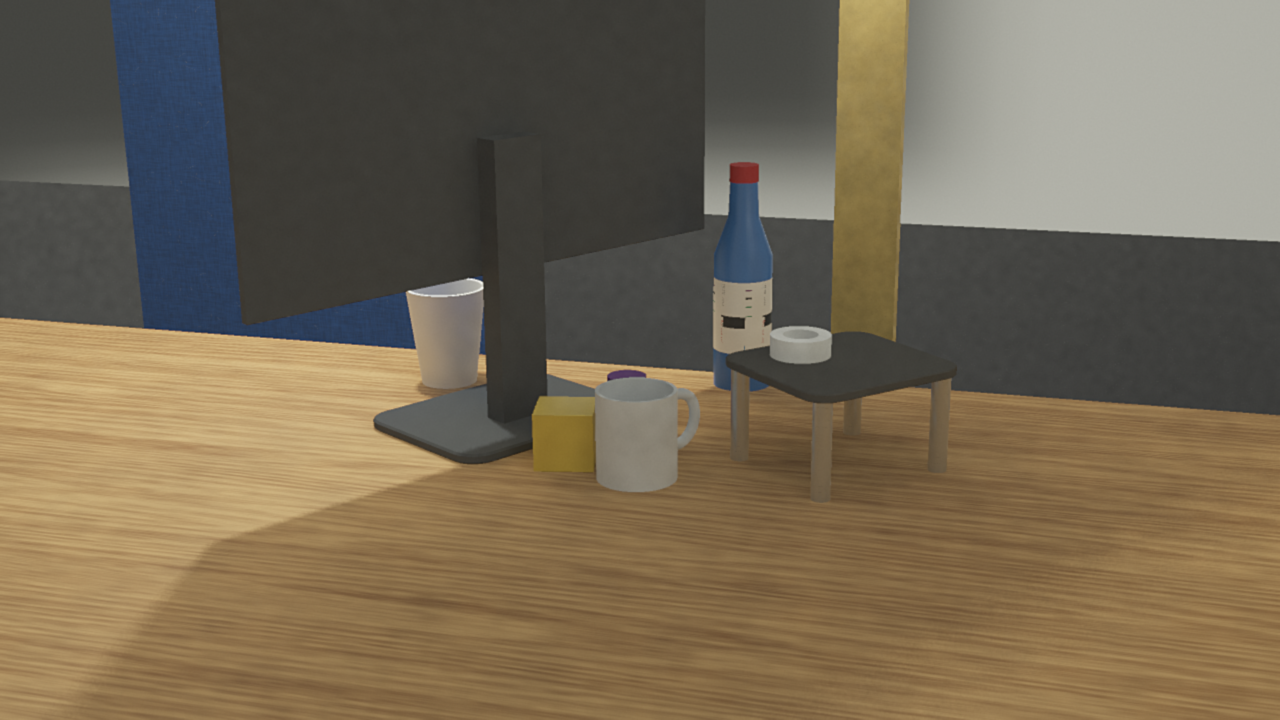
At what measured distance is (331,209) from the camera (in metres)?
1.314

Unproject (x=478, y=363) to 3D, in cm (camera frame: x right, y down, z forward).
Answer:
(-17.8, 0.4, 169.3)

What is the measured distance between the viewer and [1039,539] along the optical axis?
1.213 m

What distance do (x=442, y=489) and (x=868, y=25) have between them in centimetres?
177.9

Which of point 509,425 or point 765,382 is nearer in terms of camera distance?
point 765,382

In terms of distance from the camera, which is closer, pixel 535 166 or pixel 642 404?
pixel 642 404

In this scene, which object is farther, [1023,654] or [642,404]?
[642,404]

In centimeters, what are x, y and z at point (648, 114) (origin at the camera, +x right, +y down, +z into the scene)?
(0.9, -24.8, 155.2)

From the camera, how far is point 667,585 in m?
1.137

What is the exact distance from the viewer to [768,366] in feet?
4.390

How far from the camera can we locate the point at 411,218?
137.4 cm

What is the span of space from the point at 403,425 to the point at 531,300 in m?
0.170

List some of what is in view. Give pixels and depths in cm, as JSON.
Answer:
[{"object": "monitor", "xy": [456, 167], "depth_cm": 139.7}, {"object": "bottle", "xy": [741, 277], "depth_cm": 155.2}]

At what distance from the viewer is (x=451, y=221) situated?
1406 mm

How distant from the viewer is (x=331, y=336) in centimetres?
335.3

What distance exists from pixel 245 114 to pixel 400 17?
170 millimetres

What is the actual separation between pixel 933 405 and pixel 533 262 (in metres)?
0.395

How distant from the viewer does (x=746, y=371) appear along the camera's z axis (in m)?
1.336
